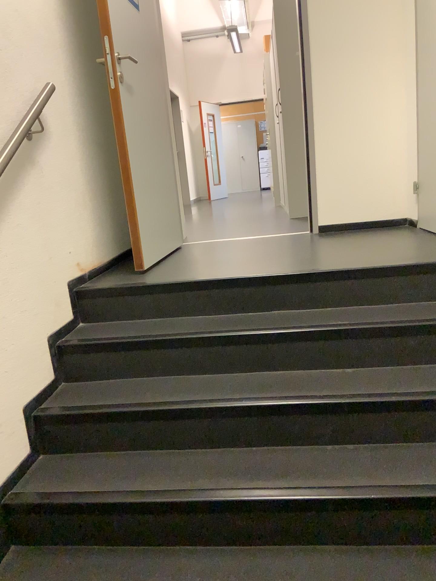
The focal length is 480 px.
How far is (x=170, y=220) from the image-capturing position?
9.82ft

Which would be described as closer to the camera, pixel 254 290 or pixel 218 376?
pixel 218 376

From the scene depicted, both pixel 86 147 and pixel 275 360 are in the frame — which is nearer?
pixel 275 360

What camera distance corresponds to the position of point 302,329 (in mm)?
1903

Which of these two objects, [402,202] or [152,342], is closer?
[152,342]

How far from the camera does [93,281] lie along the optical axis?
2309mm

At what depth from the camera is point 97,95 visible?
263cm

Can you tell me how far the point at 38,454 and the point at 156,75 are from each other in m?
2.28

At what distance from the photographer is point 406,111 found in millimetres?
3016

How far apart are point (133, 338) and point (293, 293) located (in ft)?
2.35

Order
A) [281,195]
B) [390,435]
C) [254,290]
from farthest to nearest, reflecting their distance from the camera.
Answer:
[281,195], [254,290], [390,435]

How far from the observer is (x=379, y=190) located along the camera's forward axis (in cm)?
316

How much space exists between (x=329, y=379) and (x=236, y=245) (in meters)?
1.42

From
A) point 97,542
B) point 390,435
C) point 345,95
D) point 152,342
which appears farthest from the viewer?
point 345,95

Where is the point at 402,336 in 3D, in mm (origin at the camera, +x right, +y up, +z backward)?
(715, -200, -1867)

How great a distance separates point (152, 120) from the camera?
279cm

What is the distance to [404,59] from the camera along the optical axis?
9.70ft

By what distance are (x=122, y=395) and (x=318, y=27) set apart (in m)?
2.50

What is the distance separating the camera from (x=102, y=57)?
7.65ft

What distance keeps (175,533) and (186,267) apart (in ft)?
4.30

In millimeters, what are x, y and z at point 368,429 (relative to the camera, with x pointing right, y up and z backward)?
(511, -491, -1635)

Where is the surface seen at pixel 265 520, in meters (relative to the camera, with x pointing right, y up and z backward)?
(0.15, -0.71, -1.45)

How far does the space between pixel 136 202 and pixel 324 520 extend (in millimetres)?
1637
